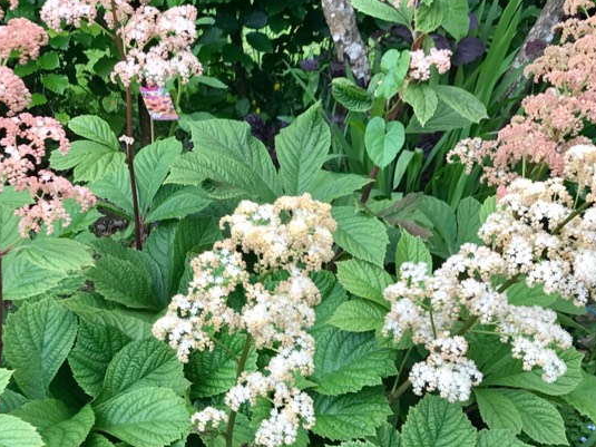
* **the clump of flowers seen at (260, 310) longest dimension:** 277 millimetres
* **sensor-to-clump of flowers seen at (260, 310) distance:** 1115 millimetres
